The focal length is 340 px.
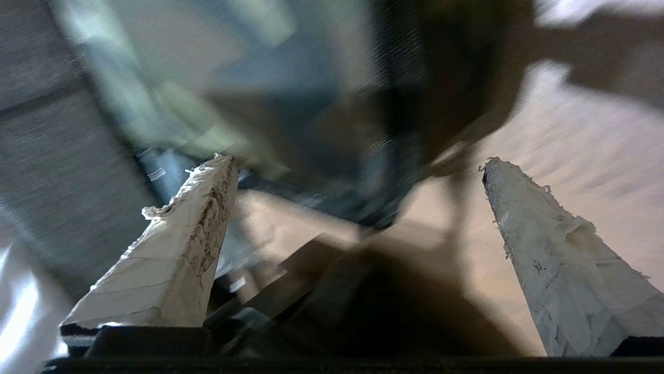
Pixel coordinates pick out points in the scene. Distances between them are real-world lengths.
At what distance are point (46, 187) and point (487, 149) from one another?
68.3cm

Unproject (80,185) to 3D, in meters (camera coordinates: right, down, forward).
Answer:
(-0.464, -0.006, 0.605)

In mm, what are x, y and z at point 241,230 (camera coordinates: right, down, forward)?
(-207, 94, 751)

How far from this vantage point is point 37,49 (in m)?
0.500

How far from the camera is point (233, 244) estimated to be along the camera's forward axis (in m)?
0.822

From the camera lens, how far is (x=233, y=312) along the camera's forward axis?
0.454 meters

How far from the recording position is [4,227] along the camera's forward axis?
0.531 m

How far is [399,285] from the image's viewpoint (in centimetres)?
51.2

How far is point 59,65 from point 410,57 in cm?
60.7

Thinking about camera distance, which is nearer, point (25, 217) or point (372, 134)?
point (372, 134)

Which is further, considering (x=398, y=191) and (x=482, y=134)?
(x=482, y=134)

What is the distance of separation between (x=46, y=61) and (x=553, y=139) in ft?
2.265

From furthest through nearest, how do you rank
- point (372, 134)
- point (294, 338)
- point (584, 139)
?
point (294, 338), point (584, 139), point (372, 134)

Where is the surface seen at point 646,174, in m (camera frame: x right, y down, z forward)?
(0.250, -0.011, 0.264)

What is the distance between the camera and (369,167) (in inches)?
8.49

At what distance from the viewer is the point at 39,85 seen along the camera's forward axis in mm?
505

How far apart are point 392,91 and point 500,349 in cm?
43.2

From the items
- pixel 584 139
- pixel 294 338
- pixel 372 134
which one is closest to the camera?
pixel 372 134

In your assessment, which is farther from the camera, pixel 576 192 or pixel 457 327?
pixel 457 327

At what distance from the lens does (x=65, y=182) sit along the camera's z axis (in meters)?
0.583

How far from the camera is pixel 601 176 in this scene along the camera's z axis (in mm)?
282

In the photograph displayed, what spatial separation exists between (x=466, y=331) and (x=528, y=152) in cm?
29.3

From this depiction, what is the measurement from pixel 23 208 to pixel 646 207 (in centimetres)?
81.7
